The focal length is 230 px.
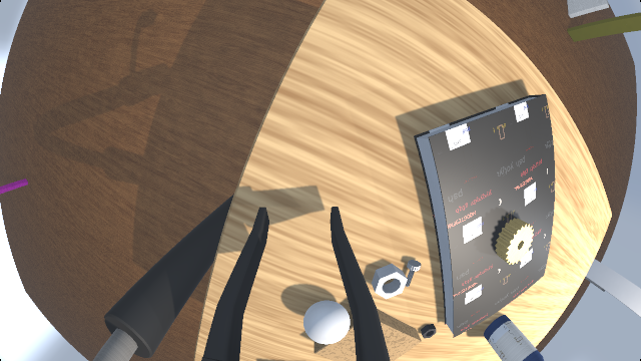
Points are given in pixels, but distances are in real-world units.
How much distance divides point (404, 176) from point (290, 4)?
980mm

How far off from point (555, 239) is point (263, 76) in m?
0.991

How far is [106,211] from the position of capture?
93.1 centimetres

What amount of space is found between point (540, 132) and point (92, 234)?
1971 mm

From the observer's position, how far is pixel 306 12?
2.559 feet

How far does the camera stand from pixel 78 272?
40.74 inches

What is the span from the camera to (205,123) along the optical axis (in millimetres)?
866

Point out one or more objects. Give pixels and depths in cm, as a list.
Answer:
- bottle (510, 341): 16.9 cm
- ball (327, 322): 15.2 cm
- gear (512, 239): 13.8 cm
- box (393, 333): 17.5 cm
- nut (391, 286): 18.0 cm
- bolt (413, 267): 17.0 cm

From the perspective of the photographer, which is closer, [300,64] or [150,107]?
[300,64]

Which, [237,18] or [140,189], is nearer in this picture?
[237,18]

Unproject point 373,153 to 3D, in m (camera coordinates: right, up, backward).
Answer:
(0.038, 0.019, -0.160)

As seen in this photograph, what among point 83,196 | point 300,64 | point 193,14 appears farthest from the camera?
point 83,196

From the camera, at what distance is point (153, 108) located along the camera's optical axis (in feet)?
2.741

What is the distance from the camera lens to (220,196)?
36.82 inches

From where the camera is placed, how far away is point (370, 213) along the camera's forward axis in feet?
0.556

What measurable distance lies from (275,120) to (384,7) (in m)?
0.123

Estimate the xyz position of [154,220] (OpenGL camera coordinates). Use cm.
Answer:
(-85.6, -20.4, -95.0)

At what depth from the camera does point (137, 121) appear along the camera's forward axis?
0.842 meters
